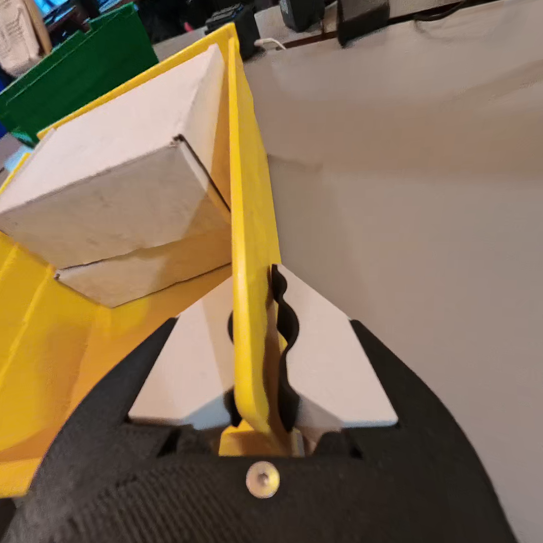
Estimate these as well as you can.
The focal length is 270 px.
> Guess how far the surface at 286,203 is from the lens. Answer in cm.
25
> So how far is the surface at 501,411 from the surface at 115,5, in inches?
111
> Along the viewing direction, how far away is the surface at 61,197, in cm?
16
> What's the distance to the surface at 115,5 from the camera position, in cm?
194
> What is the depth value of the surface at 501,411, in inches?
5
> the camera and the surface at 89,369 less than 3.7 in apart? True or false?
False.
